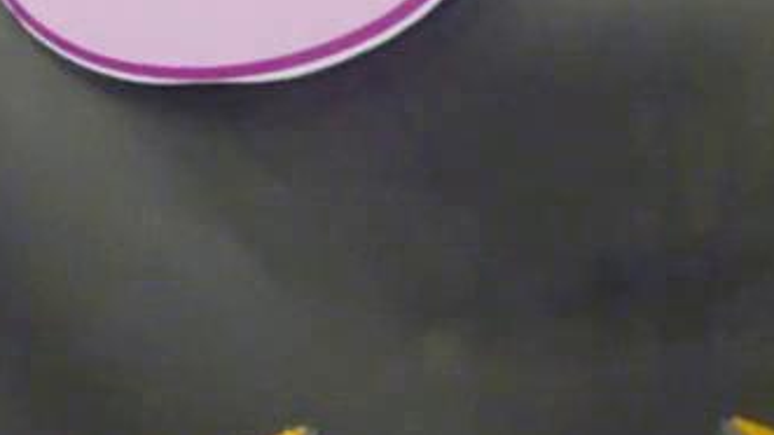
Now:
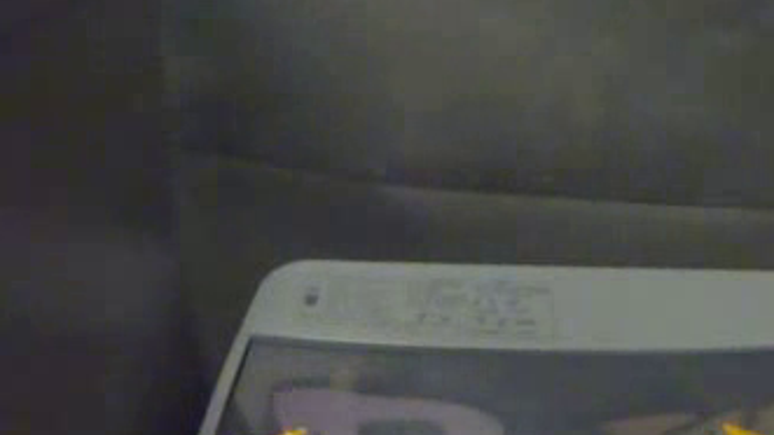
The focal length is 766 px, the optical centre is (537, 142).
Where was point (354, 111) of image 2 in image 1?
out of view
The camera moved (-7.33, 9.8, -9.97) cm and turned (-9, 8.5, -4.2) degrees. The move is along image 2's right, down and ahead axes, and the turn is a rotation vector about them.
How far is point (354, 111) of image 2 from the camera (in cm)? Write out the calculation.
In image 1: out of view, so can't triangulate
Depth: about 41.7 cm
